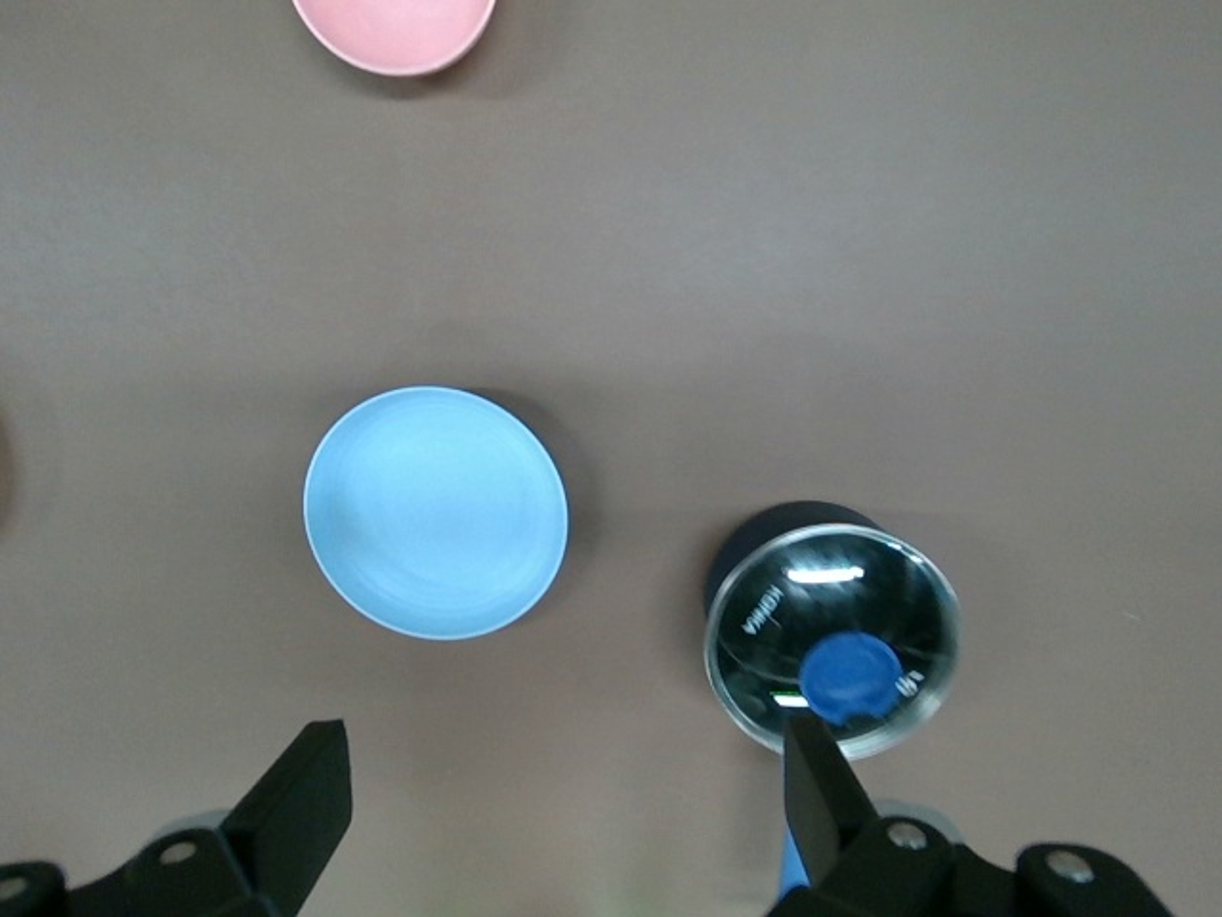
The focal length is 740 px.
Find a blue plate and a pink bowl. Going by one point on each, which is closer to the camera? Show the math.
Blue plate: pixel (434, 495), depth ≈ 58.0 cm
Pink bowl: pixel (384, 37), depth ≈ 48.0 cm
Depths: 48.0 < 58.0
Closer to the camera: pink bowl
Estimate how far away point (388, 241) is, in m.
0.54
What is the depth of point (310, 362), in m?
0.56
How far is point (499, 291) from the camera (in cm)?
54.7
